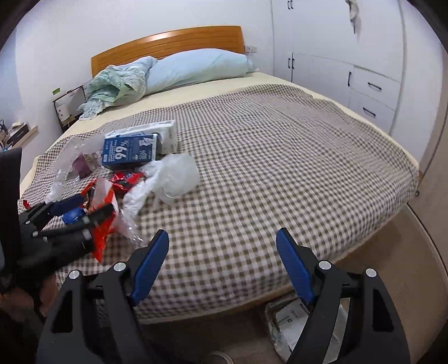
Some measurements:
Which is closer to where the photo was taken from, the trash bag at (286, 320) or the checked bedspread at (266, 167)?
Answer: The checked bedspread.
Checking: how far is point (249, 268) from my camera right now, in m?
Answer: Roughly 0.195 meters from the viewpoint.
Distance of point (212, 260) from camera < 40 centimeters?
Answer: yes
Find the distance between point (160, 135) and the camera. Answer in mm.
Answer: Approximately 364 millimeters.
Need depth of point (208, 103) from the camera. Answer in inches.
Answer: Somewhere near 26.5 inches.
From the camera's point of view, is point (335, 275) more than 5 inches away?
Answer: no
